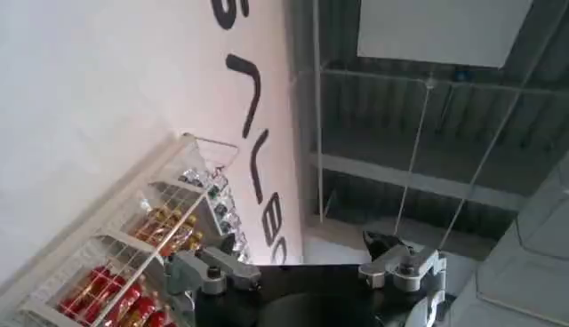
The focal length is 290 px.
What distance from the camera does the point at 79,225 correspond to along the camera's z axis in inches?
27.91

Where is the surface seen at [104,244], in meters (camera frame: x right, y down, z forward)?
(-0.459, 0.194, 0.723)

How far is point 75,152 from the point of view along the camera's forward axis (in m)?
0.67

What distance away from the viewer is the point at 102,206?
0.76 m

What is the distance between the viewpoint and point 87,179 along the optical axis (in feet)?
2.33

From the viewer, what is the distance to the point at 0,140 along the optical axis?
54.1 centimetres

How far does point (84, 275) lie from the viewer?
675 millimetres

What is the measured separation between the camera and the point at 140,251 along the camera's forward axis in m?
0.71

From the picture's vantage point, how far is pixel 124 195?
801 mm

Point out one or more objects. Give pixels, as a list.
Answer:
- wire rack (133, 240)
